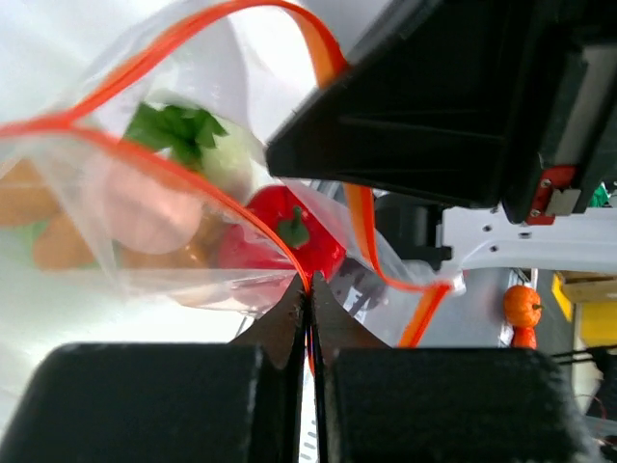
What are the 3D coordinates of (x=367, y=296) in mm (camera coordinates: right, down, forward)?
(80, 89, 483)

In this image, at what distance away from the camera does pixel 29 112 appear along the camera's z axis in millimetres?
273

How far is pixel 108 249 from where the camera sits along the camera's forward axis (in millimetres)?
242

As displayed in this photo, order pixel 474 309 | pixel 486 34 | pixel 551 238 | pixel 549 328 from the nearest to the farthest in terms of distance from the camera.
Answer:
1. pixel 486 34
2. pixel 551 238
3. pixel 474 309
4. pixel 549 328

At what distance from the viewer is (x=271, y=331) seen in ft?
0.285

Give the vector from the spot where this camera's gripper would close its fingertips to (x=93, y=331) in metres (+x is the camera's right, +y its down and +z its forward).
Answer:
(-0.154, 0.059, 0.127)

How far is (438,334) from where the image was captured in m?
0.574

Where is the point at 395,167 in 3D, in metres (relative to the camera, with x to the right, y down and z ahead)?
(0.029, -0.019, 0.121)

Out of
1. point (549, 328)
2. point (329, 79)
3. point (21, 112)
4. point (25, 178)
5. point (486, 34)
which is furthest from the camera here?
point (549, 328)

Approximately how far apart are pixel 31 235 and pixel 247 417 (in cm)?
26.8

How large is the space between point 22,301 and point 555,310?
11.462 ft

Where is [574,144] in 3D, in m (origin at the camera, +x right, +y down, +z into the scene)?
(0.067, -0.021, 0.092)

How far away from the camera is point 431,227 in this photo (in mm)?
342

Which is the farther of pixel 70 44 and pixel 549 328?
pixel 549 328

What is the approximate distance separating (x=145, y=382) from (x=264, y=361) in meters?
0.012

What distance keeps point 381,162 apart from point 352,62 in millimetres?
32

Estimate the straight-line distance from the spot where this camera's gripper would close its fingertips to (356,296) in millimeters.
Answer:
334

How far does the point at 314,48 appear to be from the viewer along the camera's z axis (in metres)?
0.115

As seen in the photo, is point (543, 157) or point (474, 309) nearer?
point (543, 157)

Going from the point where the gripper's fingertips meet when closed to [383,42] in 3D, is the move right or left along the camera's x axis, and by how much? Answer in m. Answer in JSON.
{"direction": "right", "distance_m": 0.023}

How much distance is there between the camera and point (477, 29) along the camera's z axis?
0.092 metres

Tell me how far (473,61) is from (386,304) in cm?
43.9

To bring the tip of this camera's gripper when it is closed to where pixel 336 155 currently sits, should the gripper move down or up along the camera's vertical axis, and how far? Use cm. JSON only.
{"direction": "up", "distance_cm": 4.2}

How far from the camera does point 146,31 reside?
32.4 centimetres

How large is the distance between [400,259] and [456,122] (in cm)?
24.8

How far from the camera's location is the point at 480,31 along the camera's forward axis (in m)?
0.092
